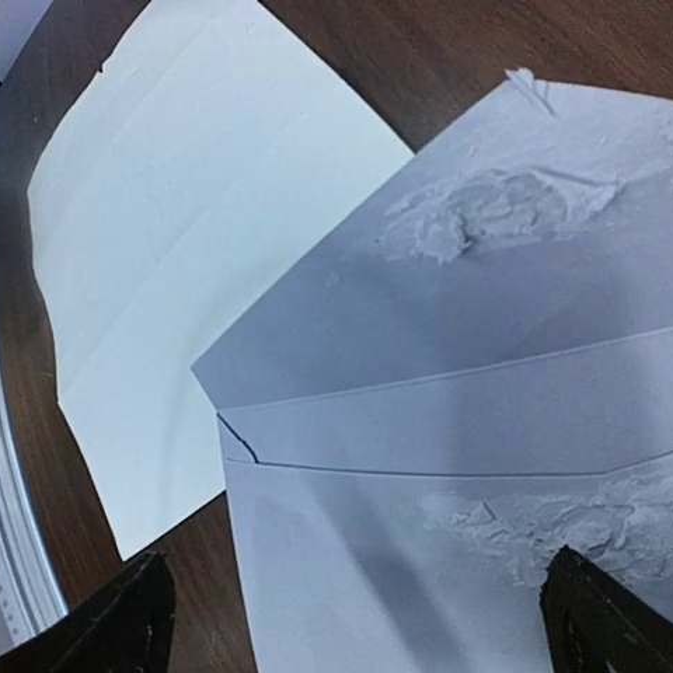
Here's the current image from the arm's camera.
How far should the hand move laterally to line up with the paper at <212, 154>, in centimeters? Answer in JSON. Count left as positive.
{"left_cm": 5.4}
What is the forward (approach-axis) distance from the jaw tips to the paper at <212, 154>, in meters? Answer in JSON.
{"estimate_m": 0.114}
